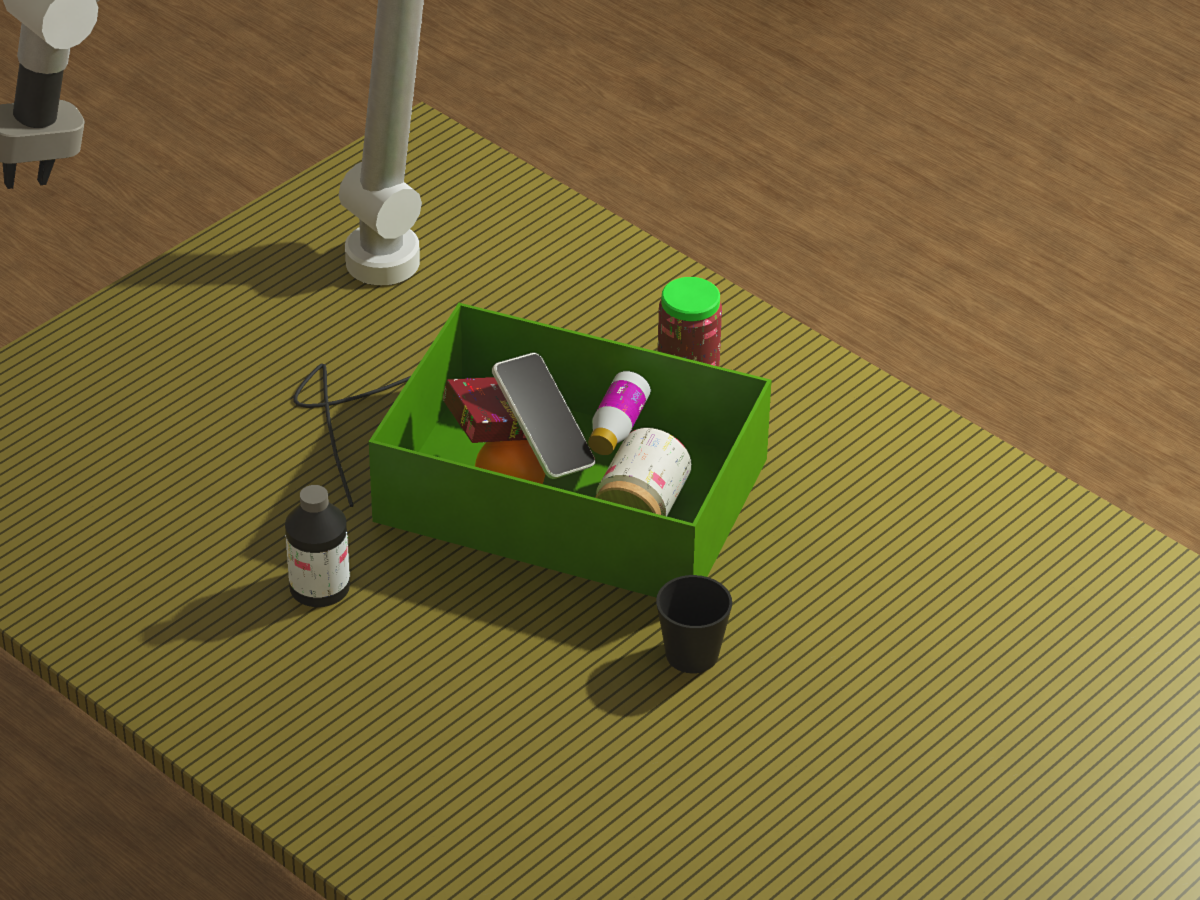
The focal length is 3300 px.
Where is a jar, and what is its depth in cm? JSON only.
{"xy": [690, 320], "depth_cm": 382.2}
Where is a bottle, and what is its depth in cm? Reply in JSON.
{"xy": [317, 550], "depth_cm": 354.4}
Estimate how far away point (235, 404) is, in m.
3.852
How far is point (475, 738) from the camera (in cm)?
345.7
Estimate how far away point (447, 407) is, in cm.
384.7
